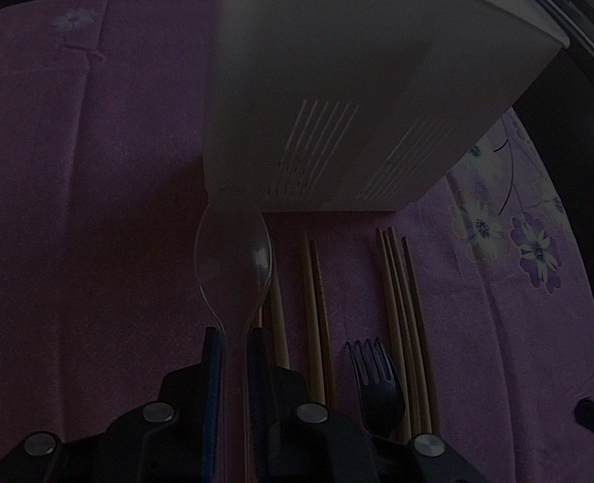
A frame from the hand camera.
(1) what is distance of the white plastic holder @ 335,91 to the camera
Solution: about 0.132 metres
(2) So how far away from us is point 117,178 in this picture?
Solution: about 0.205 metres
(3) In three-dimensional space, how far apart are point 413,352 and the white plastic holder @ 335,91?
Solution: about 0.152 metres
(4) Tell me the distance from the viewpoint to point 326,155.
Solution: about 0.173 metres
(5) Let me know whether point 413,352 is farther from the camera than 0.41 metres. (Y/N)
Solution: N
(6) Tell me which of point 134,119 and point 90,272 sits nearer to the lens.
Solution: point 90,272
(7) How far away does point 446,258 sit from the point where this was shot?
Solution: about 0.248 metres
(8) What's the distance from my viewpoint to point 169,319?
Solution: about 0.181 metres
